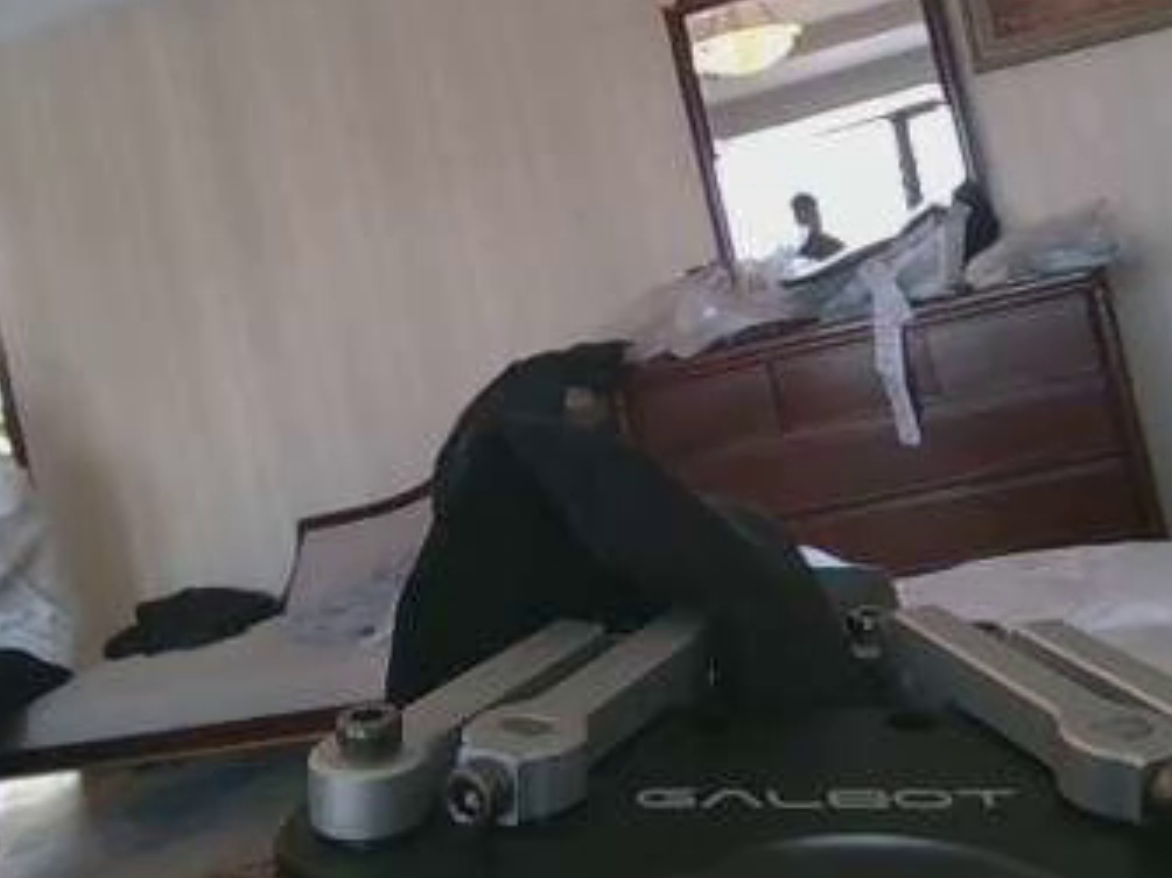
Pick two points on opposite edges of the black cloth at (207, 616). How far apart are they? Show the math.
Actual span: about 41.5 cm
Edges: (131, 625), (277, 609)
Span in pixels = sqrt((277 - 131)^2 + (625 - 609)^2) = 147 px
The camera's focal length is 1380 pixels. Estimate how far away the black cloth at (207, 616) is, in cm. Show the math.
Distance from the camera = focal length * actual span / span in pixels = 1380 * 41.5 / 147 = 389.6 cm
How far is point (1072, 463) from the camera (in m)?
2.935
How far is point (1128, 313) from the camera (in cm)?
335.5
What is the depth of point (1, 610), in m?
3.442
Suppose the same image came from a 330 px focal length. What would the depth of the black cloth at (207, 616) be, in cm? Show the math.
Distance from the camera = focal length * actual span / span in pixels = 330 * 41.5 / 147 = 93.2 cm
